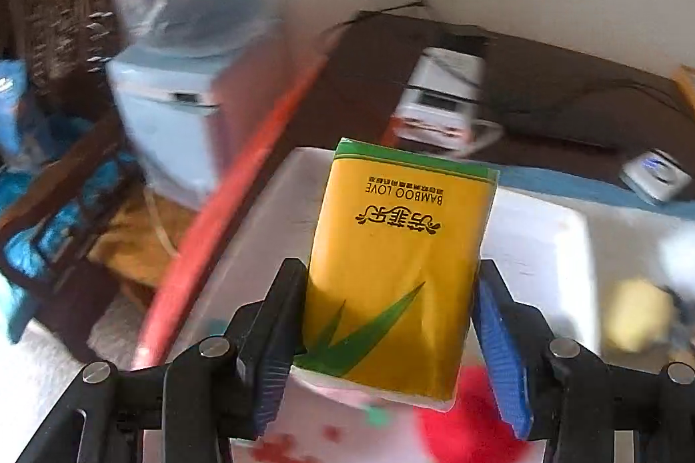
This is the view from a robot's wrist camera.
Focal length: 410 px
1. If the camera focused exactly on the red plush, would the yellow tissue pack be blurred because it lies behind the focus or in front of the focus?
in front of the focus
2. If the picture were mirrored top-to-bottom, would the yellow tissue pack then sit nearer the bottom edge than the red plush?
yes
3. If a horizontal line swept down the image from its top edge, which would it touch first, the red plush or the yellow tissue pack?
the yellow tissue pack
